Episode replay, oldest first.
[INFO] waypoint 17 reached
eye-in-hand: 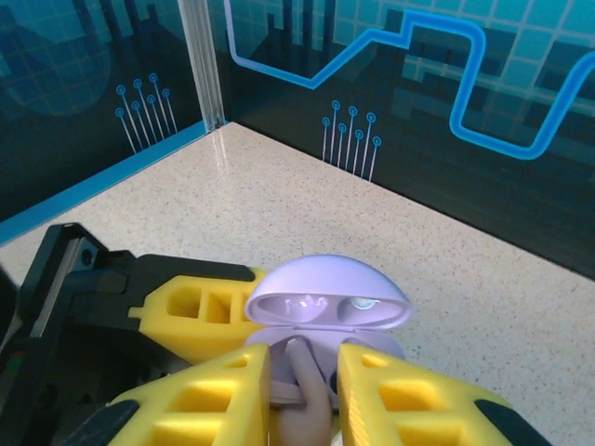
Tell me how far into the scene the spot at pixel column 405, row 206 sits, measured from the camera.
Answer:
I'd estimate 646 mm.
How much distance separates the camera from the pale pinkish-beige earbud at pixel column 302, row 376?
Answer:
The pale pinkish-beige earbud at pixel column 302, row 376 sits about 97 mm away.
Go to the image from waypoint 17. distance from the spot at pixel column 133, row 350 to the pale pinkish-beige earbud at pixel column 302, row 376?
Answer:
59 mm
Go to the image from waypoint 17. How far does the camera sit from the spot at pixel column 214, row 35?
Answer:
Looks like 763 mm.
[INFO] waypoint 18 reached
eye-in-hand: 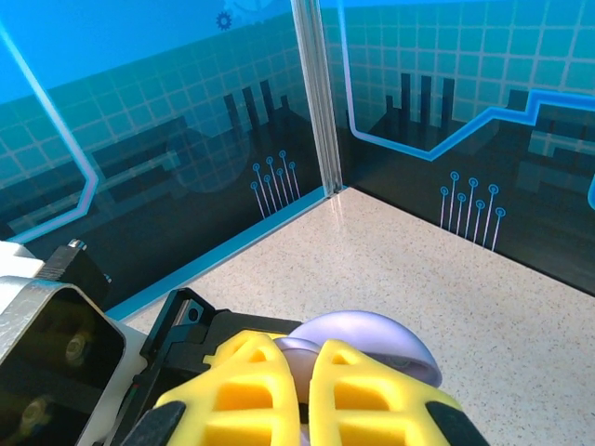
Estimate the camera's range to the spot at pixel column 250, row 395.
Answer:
Looks like 72 mm.
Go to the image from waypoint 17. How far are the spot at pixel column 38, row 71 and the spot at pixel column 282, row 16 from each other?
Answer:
413 mm
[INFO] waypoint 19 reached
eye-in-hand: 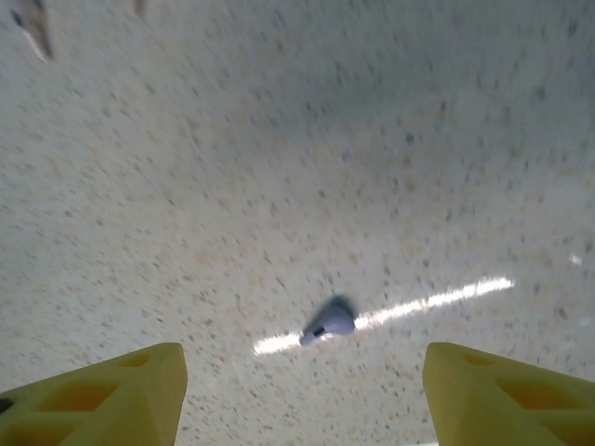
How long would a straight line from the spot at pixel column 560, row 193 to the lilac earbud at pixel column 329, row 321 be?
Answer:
Roughly 115 mm in a straight line.
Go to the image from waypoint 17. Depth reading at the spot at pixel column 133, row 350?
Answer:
That's 118 mm.
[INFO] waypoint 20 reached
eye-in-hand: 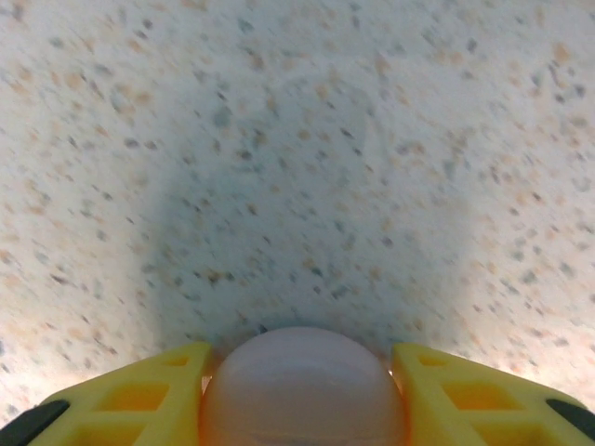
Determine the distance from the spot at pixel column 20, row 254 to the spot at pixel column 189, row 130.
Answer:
I'd say 53 mm.
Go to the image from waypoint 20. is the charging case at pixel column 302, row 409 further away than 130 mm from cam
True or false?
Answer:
false
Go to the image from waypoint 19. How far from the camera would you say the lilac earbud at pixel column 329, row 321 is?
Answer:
Estimated at 183 mm.
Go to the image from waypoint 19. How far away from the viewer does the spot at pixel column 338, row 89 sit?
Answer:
Its depth is about 159 mm.
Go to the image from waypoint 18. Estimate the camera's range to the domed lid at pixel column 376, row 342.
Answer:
I'd say 100 mm.
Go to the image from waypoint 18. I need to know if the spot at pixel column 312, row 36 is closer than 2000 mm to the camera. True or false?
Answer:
true
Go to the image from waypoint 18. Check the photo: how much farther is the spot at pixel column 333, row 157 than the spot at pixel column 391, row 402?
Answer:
Close to 851 mm.
